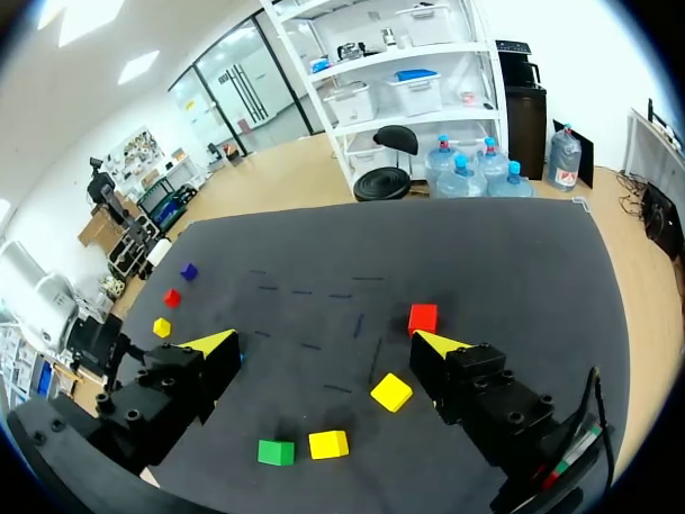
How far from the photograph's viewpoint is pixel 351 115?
4.214 ft

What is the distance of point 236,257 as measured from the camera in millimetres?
506

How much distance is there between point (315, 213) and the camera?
19.86 inches

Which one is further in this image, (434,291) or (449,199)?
(449,199)

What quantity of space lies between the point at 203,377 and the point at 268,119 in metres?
4.01

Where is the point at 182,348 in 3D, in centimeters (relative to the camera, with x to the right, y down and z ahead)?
(-6.1, 3.6, 7.2)

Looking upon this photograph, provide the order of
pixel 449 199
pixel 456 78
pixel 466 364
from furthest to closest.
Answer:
pixel 456 78 > pixel 449 199 > pixel 466 364

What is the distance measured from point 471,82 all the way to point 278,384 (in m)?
1.88

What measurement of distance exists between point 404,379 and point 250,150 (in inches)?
172.51

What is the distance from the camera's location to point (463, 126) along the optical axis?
125.5 cm

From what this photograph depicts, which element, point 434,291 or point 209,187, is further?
point 209,187

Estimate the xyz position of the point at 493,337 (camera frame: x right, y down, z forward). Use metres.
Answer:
(0.173, 0.093, 0.221)

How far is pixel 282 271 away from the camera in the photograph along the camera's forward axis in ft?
1.38

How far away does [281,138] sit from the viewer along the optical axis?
134.51 inches

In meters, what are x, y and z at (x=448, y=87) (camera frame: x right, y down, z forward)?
(0.734, -1.145, 1.192)

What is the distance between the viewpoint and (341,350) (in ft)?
0.93

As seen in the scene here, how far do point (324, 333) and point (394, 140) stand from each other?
106.9 centimetres

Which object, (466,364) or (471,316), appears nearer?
(466,364)

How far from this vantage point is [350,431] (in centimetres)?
21.0

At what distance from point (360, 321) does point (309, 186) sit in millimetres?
2061

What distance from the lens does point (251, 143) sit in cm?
359.9

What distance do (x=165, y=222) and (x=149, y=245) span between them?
106.9cm

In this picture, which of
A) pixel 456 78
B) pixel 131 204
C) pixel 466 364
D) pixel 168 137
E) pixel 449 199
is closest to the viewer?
pixel 466 364
